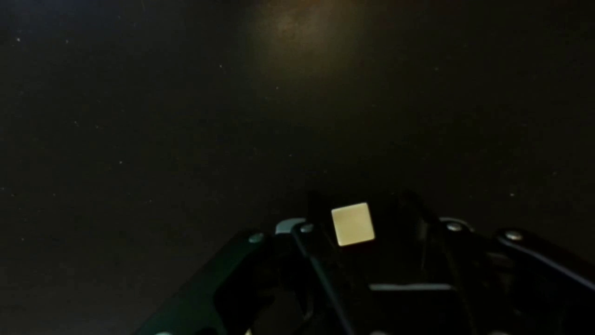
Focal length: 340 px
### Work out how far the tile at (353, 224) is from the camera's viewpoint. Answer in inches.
6.9

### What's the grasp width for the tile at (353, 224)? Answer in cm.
2.0

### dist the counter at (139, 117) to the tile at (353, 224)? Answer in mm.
128

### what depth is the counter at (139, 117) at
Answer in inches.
7.3

